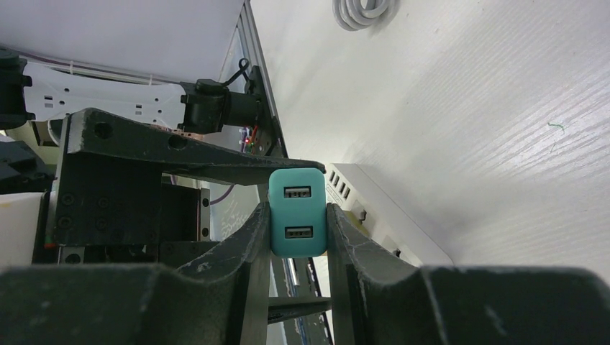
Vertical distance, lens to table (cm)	22
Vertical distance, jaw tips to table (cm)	15
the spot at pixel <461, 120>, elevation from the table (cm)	0
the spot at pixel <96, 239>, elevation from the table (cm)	23
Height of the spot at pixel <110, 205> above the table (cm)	23
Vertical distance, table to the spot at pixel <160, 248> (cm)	20
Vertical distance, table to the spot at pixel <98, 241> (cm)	23
